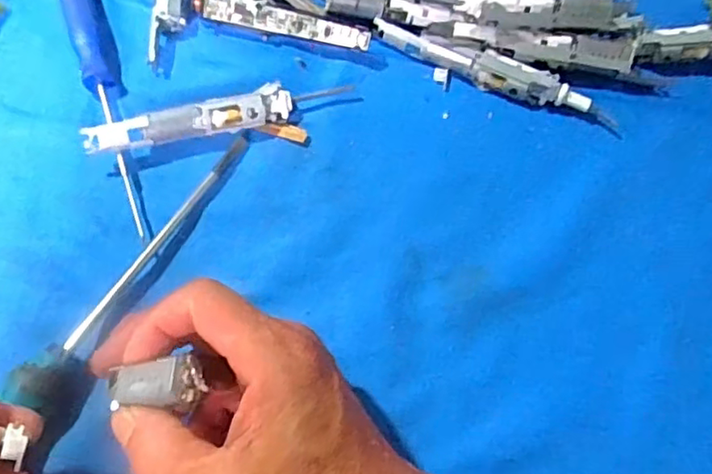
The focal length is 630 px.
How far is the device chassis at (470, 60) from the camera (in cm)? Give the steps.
Edge pixels: (375, 28), (591, 106)
Real span ≈ 13.6 cm
Span in pixels = √((591 − 375)² + (106 − 28)²) = 230 px
Distance = focal length × real span ÷ span in pixels = 630 × 13.6 ÷ 230 = 37.3 cm
